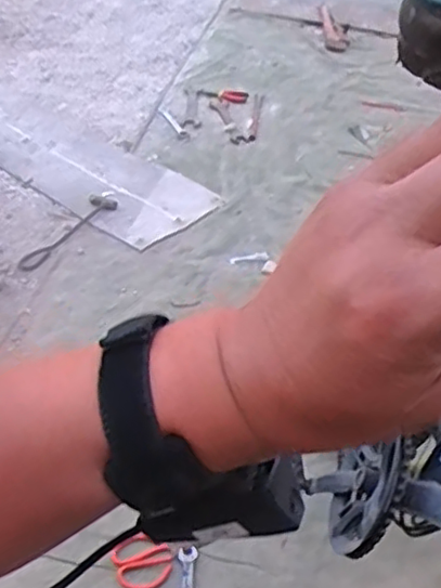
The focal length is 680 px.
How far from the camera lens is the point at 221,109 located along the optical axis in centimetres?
199.7

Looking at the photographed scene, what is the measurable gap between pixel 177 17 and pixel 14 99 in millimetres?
693

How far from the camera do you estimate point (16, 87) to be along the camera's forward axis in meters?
2.190

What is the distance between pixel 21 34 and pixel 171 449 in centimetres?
248.1

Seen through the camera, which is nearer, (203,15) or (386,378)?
(386,378)

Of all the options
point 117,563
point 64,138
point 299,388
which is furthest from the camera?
point 64,138

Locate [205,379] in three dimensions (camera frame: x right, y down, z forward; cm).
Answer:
(-0.6, 3.1, 24.6)

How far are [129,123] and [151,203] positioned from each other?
18.37 inches

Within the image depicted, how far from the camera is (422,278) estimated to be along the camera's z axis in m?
0.193

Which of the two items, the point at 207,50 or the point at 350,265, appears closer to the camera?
the point at 350,265

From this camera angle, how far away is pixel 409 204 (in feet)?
0.655

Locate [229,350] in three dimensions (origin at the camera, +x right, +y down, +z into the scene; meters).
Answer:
(0.003, 0.021, 0.246)

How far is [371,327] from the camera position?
0.643 ft

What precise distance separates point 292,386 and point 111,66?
218.9cm

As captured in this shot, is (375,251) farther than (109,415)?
No

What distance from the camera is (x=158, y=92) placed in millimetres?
2133

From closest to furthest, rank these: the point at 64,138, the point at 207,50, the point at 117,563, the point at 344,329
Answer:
the point at 344,329 < the point at 117,563 < the point at 64,138 < the point at 207,50

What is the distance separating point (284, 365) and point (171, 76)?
6.883 feet

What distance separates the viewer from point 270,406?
234mm

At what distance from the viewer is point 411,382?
207 millimetres

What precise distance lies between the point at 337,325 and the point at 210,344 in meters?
0.065

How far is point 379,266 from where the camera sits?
0.199 metres

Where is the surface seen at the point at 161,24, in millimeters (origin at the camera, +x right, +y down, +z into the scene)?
(-206, -934, 2451)
